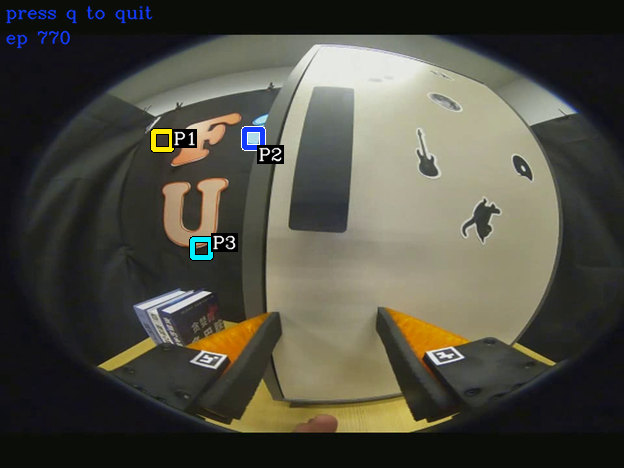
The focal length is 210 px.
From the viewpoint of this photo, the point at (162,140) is 85.5 cm away.
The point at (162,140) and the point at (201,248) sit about 79.7 cm from each other.
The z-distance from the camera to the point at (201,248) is 74.6 cm.
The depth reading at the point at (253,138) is 77.8 cm.
